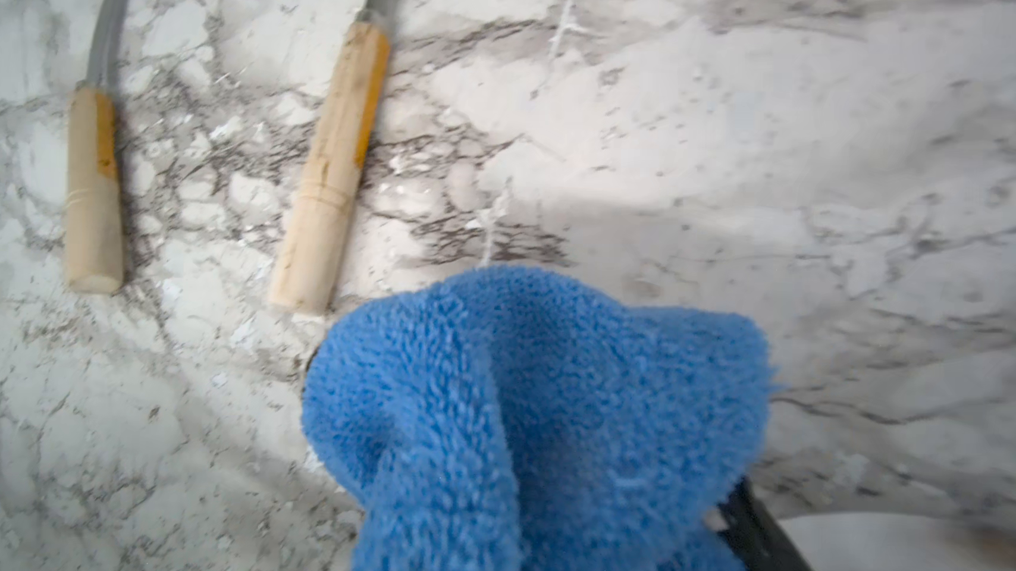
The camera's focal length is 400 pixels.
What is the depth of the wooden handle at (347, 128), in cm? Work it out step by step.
Physical span ≈ 12.8 cm
Endpoints: (294, 310), (378, 27)
Span in the image = √((378 − 294)² + (310 − 27)²) = 295 px
Distance from the camera = focal length × physical span ÷ span in the image = 400 × 12.8 ÷ 295 = 17.4 cm
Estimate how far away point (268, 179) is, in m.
0.208
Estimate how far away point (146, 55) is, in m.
0.262
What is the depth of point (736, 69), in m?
0.147
